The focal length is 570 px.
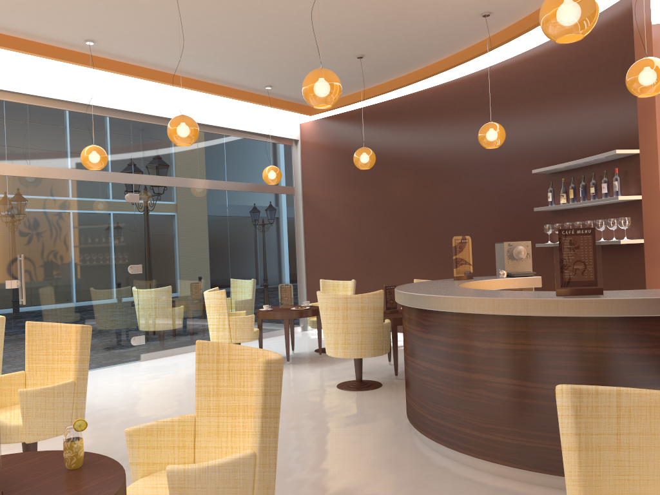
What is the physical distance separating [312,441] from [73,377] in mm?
1761

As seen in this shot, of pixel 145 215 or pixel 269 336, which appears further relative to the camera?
pixel 269 336

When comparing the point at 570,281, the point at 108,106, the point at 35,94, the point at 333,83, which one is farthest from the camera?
the point at 108,106

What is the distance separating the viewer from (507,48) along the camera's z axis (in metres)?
7.18

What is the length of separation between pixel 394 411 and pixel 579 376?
2120 mm

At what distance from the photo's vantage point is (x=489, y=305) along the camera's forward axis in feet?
11.2

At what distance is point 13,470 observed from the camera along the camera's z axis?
6.73 feet

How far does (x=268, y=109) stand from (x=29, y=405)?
279 inches

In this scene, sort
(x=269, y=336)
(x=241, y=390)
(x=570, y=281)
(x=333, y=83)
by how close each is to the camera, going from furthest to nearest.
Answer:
(x=269, y=336) → (x=333, y=83) → (x=570, y=281) → (x=241, y=390)

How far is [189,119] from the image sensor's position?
5.38 meters

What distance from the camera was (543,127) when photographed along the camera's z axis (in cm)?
686

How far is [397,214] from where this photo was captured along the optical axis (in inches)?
355

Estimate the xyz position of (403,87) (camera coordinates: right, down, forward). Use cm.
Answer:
(111, -241, 862)

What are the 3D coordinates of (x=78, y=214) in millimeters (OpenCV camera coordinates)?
(-3272, -433, 7450)

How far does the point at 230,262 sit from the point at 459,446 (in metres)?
6.19

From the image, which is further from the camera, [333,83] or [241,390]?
[333,83]

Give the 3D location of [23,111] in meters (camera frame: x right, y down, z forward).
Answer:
(-3.75, -1.66, 6.99)

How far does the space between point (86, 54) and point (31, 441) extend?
5.23 m

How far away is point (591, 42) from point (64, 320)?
7.01 metres

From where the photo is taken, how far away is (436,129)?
27.6 feet

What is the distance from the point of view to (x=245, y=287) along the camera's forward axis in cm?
948

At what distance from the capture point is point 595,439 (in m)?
1.56

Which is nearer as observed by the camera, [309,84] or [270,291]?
[309,84]
